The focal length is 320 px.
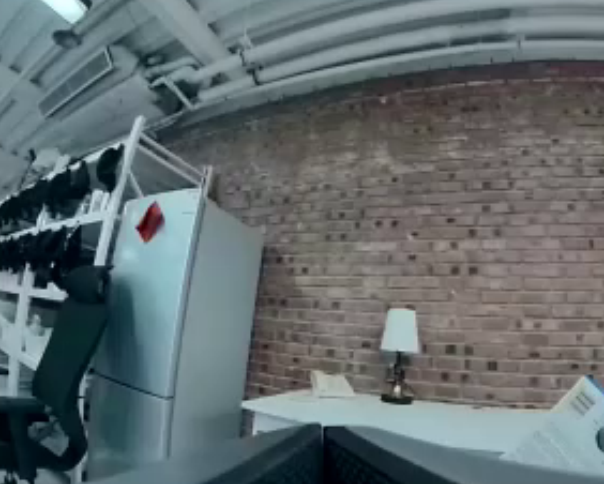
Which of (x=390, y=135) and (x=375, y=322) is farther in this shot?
(x=390, y=135)

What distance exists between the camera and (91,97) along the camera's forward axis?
7.577ft

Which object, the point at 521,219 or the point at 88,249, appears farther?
the point at 88,249

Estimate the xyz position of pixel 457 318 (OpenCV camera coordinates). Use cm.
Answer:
(66.7, 32.0, 127.3)

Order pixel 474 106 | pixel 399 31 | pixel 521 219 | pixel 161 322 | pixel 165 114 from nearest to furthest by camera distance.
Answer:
pixel 161 322
pixel 521 219
pixel 474 106
pixel 399 31
pixel 165 114

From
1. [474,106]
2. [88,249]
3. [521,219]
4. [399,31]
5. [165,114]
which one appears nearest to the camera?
[521,219]

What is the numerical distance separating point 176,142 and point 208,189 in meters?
0.690

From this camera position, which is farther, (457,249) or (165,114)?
(165,114)

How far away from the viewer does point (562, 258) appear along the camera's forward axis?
3.786 ft

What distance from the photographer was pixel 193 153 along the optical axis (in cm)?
235.6

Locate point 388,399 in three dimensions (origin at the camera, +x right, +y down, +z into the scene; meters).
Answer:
(0.341, 0.618, 1.153)

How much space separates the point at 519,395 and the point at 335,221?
1177 mm

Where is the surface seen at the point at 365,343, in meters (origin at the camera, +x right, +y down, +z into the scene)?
(0.289, 0.464, 1.407)

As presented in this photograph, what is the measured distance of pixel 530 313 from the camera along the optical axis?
1148 millimetres

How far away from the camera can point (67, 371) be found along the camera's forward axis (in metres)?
1.004

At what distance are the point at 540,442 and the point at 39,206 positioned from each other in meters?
2.704

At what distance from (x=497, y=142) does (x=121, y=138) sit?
3.009m

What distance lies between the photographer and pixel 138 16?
188.8 centimetres

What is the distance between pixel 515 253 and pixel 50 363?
205.0 centimetres

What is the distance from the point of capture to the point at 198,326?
125.8cm

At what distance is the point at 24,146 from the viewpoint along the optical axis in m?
3.109

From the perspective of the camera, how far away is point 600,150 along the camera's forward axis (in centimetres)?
119.5

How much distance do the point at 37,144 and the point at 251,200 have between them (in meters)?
2.893
